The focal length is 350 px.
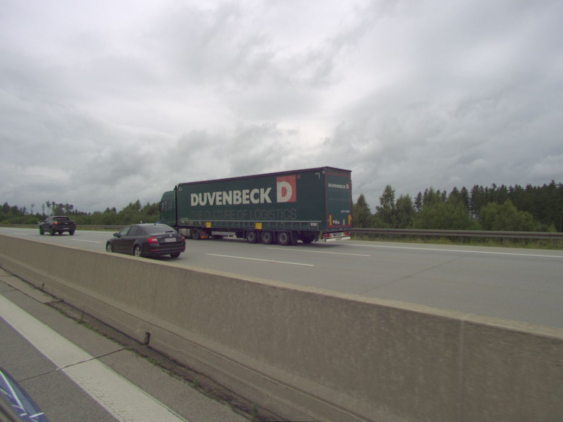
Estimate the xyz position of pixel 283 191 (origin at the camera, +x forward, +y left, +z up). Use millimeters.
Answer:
(19336, -124, 1043)

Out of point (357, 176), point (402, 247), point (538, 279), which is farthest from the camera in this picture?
point (402, 247)

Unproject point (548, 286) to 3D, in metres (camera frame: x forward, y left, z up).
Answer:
(8.08, -6.20, -1.70)

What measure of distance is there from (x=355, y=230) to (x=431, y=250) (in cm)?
356

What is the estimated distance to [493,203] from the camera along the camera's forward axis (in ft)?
175

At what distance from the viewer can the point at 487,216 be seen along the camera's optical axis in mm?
52981

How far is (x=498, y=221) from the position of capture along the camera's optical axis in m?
51.2

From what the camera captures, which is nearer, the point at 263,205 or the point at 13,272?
the point at 13,272

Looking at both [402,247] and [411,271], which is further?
[402,247]

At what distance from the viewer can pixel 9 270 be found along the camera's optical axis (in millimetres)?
9855

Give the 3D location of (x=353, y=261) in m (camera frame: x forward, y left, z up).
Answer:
(13.13, -2.70, -1.82)

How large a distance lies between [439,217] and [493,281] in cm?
3408

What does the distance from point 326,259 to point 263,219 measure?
24.7 ft

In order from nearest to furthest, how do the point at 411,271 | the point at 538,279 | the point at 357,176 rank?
the point at 538,279, the point at 411,271, the point at 357,176

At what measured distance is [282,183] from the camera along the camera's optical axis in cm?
1945

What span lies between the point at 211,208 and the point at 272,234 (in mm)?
5741

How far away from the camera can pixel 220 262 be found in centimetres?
1332

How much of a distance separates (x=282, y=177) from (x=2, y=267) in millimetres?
12632

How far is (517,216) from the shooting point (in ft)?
153

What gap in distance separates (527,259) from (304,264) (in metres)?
8.03

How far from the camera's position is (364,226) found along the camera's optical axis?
659 inches

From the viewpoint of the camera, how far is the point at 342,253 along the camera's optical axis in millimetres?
15566

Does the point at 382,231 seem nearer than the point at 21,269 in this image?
No
